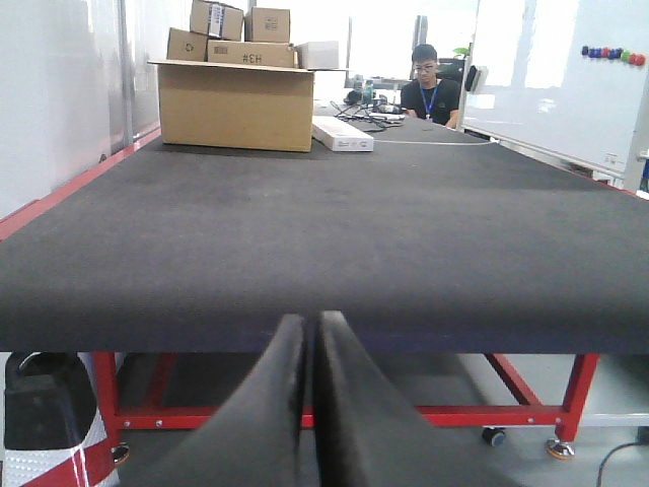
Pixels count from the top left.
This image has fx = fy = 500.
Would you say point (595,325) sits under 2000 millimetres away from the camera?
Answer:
yes
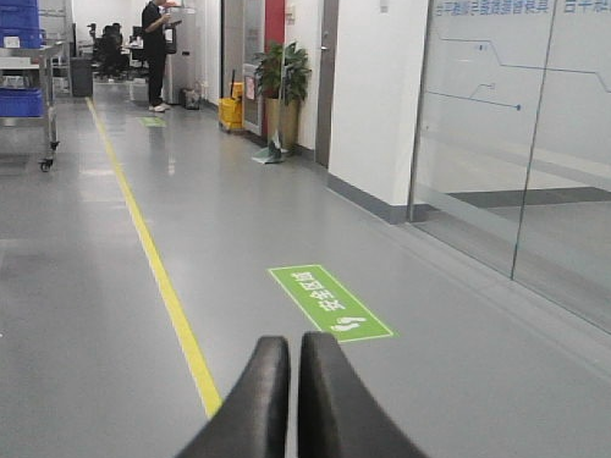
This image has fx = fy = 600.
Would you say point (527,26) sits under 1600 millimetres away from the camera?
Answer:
no
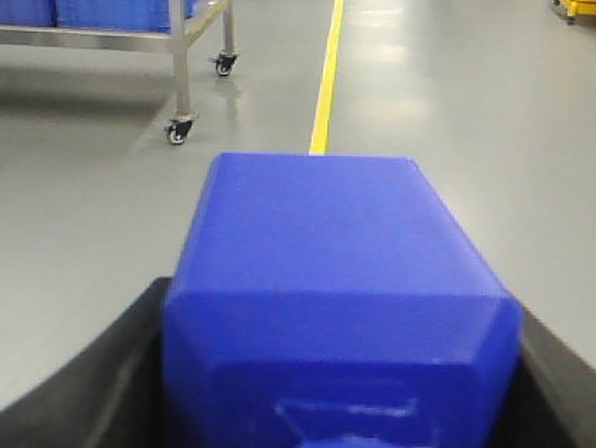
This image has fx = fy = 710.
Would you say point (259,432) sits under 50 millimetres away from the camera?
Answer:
no
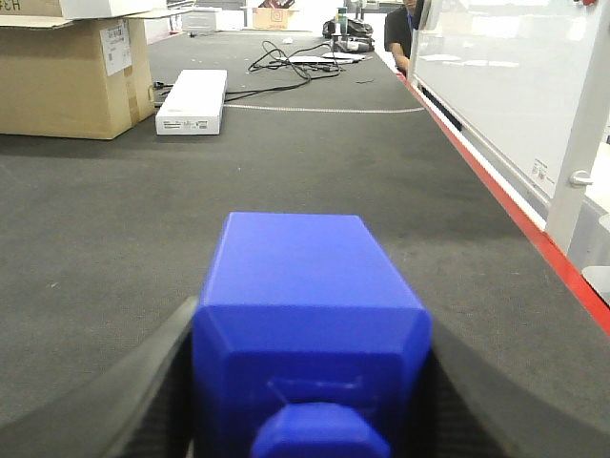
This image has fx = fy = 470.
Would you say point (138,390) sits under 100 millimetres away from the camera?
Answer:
yes
